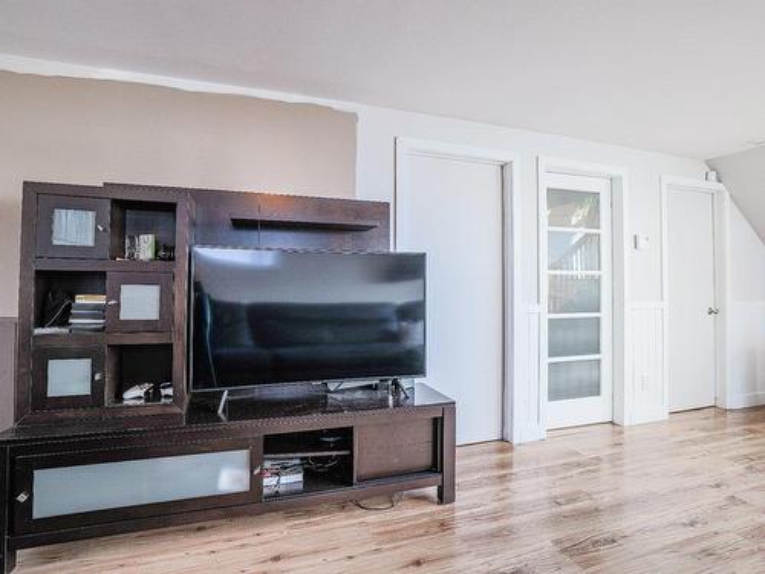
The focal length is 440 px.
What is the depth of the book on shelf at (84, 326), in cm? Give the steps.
Endpoints: (68, 326), (105, 326)
True size ≈ 16.2 cm
Apparent size = 105 - 68 = 37 px
Distance from the camera = focal length · true size / apparent size = 440 · 16.2 / 37 = 192.6 cm
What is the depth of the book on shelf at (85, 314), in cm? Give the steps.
Endpoints: (70, 314), (105, 315)
True size ≈ 15.8 cm
Apparent size = √((105 - 70)² + (315 - 314)²) = 35 px
Distance from the camera = focal length · true size / apparent size = 440 · 15.8 / 35 = 198.6 cm
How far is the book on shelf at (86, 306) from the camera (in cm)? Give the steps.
Endpoints: (71, 306), (106, 307)
True size ≈ 15.6 cm
Apparent size = √((106 - 71)² + (307 - 306)²) = 35 px
Distance from the camera = focal length · true size / apparent size = 440 · 15.6 / 35 = 196.1 cm
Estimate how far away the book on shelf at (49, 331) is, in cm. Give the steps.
Endpoints: (33, 331), (69, 330)
True size ≈ 15.4 cm
Apparent size = √((69 - 33)² + (331 - 330)²) = 36 px
Distance from the camera = focal length · true size / apparent size = 440 · 15.4 / 36 = 188.2 cm
